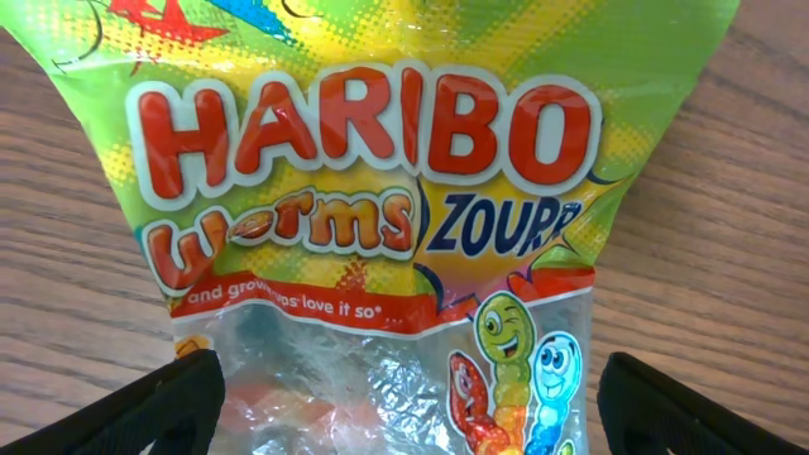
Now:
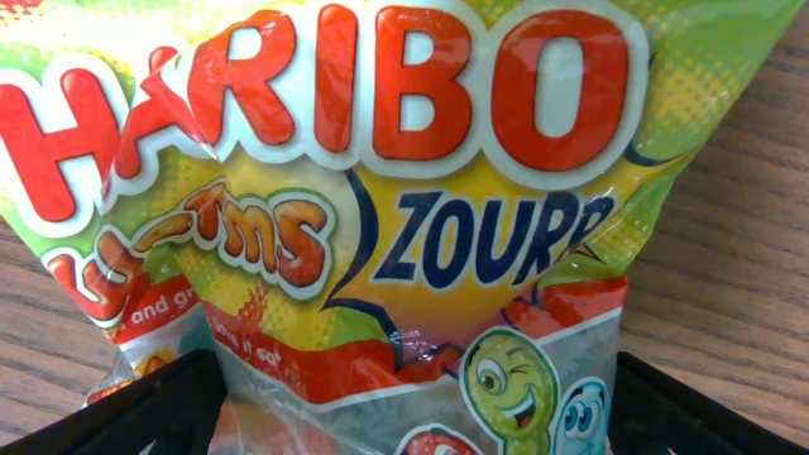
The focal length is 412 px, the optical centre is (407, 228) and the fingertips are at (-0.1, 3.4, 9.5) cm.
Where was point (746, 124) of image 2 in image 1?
[658, 158]
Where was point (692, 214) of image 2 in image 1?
[623, 226]
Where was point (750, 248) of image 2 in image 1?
[666, 250]
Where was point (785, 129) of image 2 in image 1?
[684, 163]
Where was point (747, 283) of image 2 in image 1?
[666, 277]
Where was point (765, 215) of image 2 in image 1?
[674, 226]
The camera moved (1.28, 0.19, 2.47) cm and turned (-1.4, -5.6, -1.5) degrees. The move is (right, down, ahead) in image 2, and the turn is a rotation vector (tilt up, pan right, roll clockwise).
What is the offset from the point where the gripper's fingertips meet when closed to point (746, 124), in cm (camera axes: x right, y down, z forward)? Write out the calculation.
Same point in image 1: (658, 158)
Lens distortion: small
Without the rotation = (658, 158) rotated by (1.4, 5.6, 1.5) degrees = (720, 150)
Shift in x = 720 − 746 = -26 px
Pixels from centre = 720 − 407 = 313 px
Depth = (focal length × move right − pixels from centre × move ahead) ÷ shift = (412 × 1.28 − 313 × 2.47) ÷ (-26) = (527.36 − 773.11) ÷ (-26) = -245.75 ÷ (-26) = 9.5 cm
Right of the camera = (x − centre x) × depth ÷ focal length = (746 − 407) × 9.5 ÷ 412 = 7.8 cm
Down from the camera = (y − centre y) × depth ÷ focal length = (124 − 228) × 9.5 ÷ 412 = -2.4 cm
Offset = (right, down, depth) − fingertips = (7.8, -2.4, 9.5) − (-0.1, 3.4, 9.5) = (7.9, -5.8, 0.0) cm
Is that point where the fingertips would close? no
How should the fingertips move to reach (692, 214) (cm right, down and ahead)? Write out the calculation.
Same point in image 1: (623, 226)
Lens distortion: small, but the point shifts too little to triangulate reliably
Depth ≈ 10.0 cm
Right of the camera = (x − centre x) × depth ÷ focal length = (692 − 407) × 10.0 ÷ 412 = 6.9 cm
Down from the camera = (y − centre y) × depth ÷ focal length = (214 − 228) × 10.0 ÷ 412 = -0.3 cm
Offset = (right, down, depth) − fingertips = (6.9, -0.3, 10.0) − (-0.1, 3.4, 9.5) = (7.0, -3.7, 0.5) cm
Is that point where the fingertips would close? no
